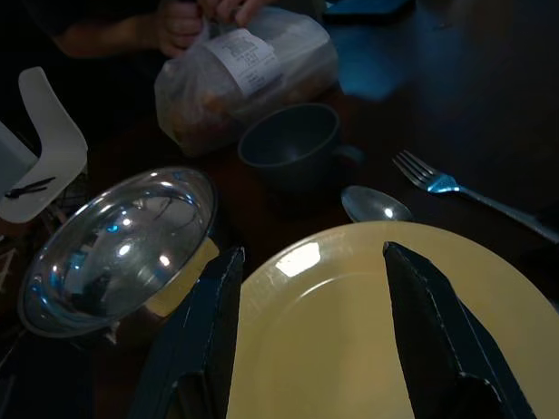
Query: closer to camera: the spot at pixel 30,325 or the spot at pixel 311,73?
Result: the spot at pixel 30,325
Query: Work out whether the spot at pixel 437,245 or the spot at pixel 524,333 is the more distant one.
Result: the spot at pixel 437,245
Query: Is the spot at pixel 219,403 in front of the spot at pixel 63,285, as seen from the camera?
Result: yes
Query: Distance from the spot at pixel 30,325 to the spot at pixel 311,73?
Result: approximately 15 inches
Query: Estimate the distance from the camera to the spot at pixel 524,177.
Result: approximately 11 inches
